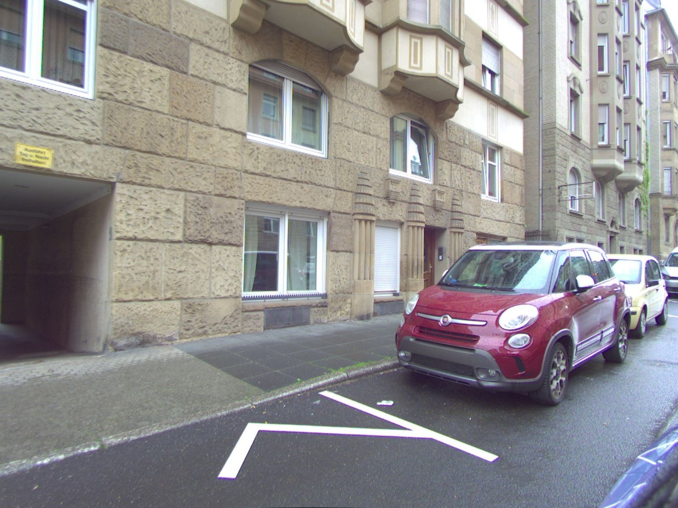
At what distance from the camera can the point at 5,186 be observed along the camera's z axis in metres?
6.28

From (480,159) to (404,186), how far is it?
3.88m

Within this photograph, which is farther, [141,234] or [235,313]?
[235,313]

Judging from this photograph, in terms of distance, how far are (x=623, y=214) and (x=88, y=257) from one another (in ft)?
87.4

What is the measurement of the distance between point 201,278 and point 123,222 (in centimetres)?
142

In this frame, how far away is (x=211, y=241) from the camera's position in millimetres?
6664

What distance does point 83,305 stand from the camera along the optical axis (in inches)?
267

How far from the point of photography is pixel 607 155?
66.0 feet

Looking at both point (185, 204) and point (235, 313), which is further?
point (235, 313)

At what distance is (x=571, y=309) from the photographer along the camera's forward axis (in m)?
4.68

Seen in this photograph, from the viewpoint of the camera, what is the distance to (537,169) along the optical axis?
58.0ft

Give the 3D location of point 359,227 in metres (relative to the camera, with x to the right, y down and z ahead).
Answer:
(0.43, -0.55, 8.96)

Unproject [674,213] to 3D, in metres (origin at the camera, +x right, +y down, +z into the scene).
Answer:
(24.91, -2.93, 32.91)

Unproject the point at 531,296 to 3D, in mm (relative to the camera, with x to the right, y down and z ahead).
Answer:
(1979, 424, 4482)

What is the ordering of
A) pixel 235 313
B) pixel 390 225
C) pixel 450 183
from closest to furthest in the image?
pixel 235 313 < pixel 390 225 < pixel 450 183

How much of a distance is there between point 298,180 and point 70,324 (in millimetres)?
4902

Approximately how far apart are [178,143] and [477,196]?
29.8 feet

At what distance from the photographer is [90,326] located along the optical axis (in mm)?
6448

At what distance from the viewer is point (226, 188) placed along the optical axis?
270 inches

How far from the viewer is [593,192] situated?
1995cm

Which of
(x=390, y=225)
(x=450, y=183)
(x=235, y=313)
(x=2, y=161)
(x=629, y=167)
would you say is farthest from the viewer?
(x=629, y=167)

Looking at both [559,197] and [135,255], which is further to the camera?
[559,197]

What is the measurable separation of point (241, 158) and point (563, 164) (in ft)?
49.0
